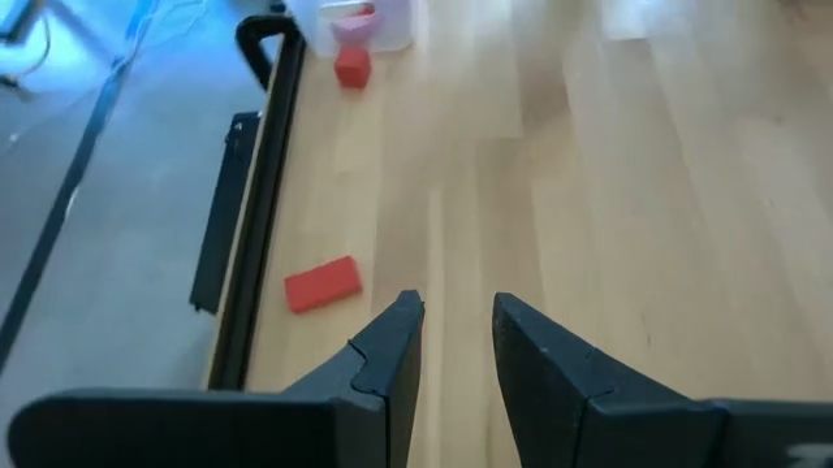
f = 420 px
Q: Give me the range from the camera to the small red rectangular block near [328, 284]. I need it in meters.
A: 0.352 meters, roughly.
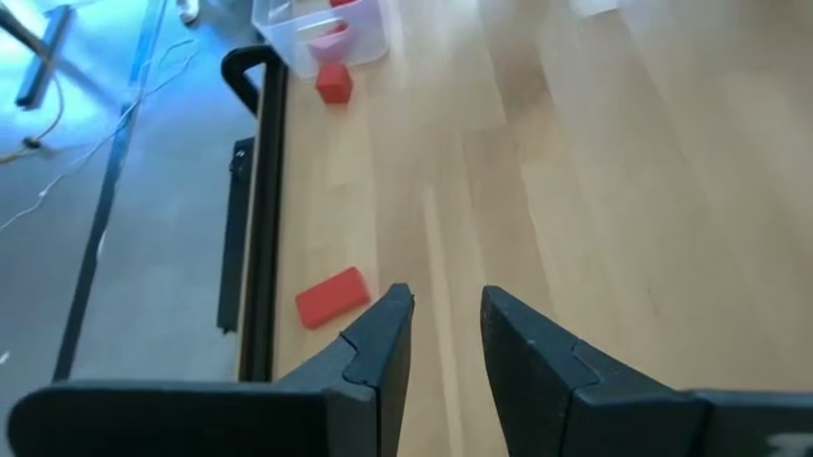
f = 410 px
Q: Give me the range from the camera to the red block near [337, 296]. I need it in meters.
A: 0.356 meters, roughly.
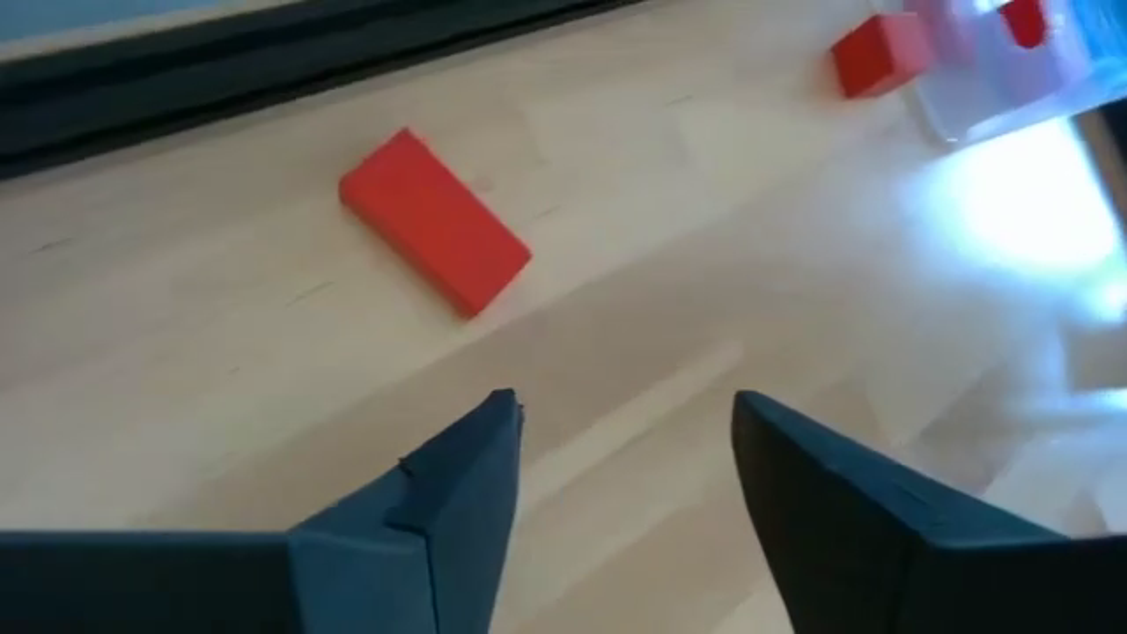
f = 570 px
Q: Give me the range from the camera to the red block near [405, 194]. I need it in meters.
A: 0.184 meters, roughly.
